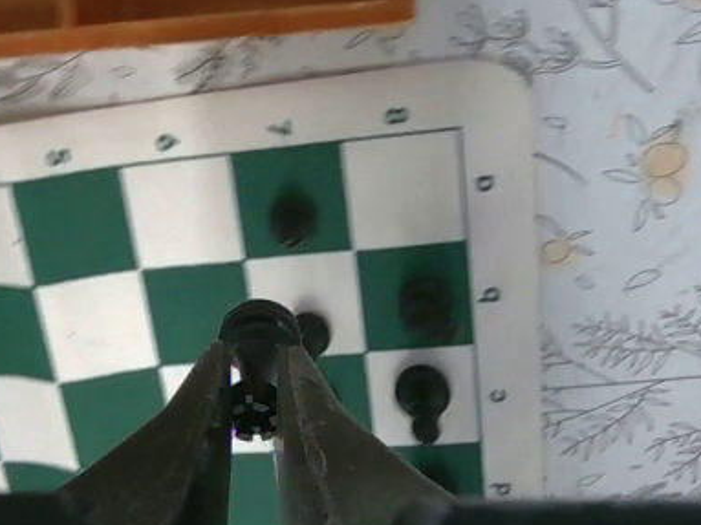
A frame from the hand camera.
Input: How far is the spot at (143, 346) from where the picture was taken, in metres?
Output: approx. 0.277 m
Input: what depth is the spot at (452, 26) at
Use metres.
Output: approx. 0.244 m
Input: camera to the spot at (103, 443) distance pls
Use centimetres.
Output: approx. 29.0 cm
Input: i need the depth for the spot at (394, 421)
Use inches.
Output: approx. 11.2 in
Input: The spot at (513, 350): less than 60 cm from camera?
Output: yes
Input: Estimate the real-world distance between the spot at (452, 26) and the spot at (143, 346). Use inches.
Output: approx. 5.9 in
